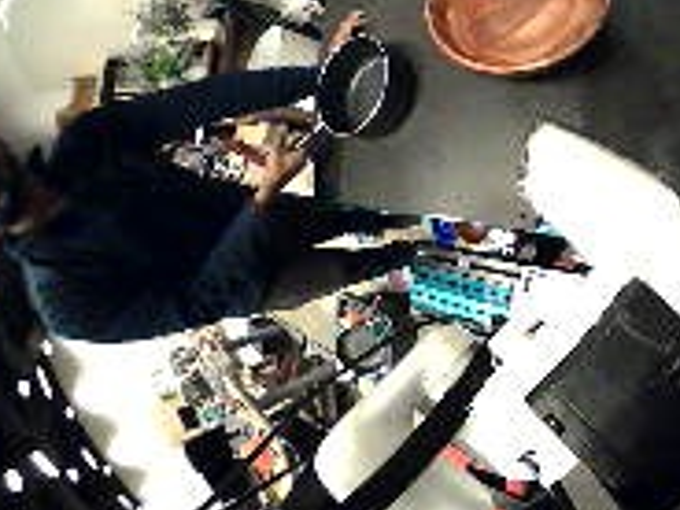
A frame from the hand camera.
camera-to-small dark pan seen at (352, 86) distance: 0.581 m
the surface at (478, 79) vs the surface at (497, 275) closest: the surface at (478, 79)
deeper of the surface at (593, 109) and the surface at (460, 212): the surface at (460, 212)
the surface at (415, 145) observed depth: 0.481 m
the surface at (419, 134) camera range: 0.470 m
distance from the surface at (497, 275) to the surface at (397, 109): 0.366 m
depth of the surface at (397, 109): 0.463 m
